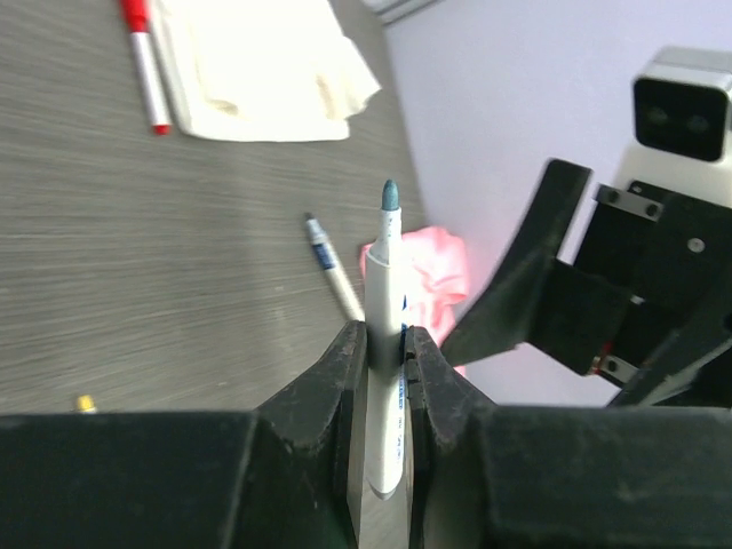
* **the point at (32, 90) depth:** 28.7 cm
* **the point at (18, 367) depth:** 25.1 cm
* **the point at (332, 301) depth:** 49.3 cm
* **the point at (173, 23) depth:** 36.9 cm
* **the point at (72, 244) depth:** 28.7 cm
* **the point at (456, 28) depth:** 75.6 cm
